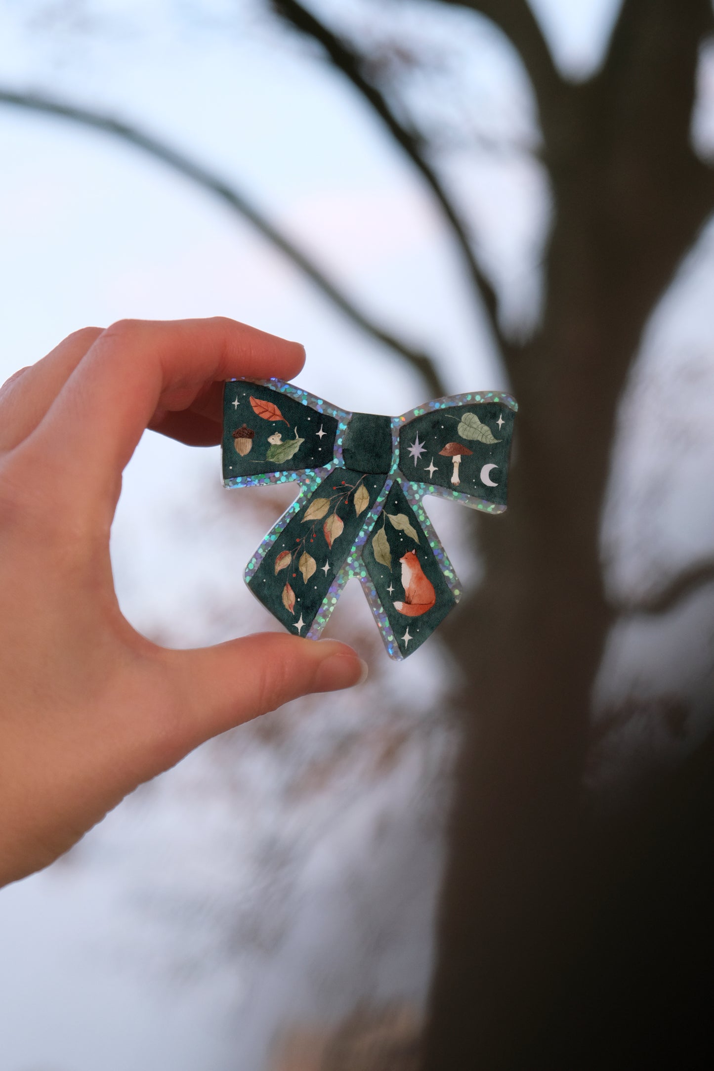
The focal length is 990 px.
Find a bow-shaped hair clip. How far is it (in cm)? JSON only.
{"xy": [362, 499], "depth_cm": 26.4}
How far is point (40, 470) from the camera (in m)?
0.223
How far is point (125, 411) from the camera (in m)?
0.231
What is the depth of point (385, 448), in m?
0.261
